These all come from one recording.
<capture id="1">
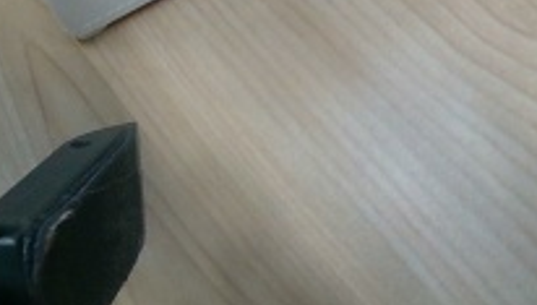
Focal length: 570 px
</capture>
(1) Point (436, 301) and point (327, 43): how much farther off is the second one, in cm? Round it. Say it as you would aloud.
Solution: four centimetres
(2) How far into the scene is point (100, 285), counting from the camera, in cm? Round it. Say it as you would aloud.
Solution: eight centimetres
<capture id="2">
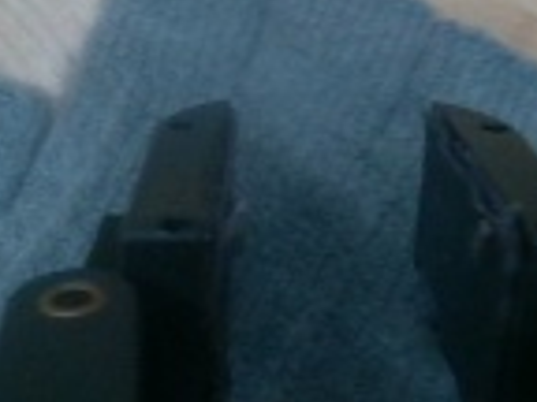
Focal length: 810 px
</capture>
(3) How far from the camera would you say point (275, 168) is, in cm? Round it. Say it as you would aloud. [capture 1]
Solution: sixteen centimetres
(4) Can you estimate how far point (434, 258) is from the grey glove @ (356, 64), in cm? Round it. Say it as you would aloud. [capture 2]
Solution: three centimetres
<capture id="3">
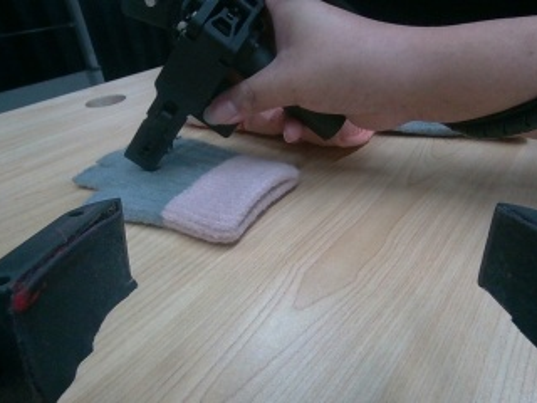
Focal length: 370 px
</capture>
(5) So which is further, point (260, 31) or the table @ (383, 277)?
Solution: point (260, 31)
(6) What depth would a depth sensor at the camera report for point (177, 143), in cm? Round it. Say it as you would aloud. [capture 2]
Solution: nine centimetres
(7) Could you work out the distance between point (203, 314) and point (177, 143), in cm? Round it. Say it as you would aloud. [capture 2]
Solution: two centimetres
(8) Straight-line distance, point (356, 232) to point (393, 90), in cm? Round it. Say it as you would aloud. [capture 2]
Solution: two centimetres
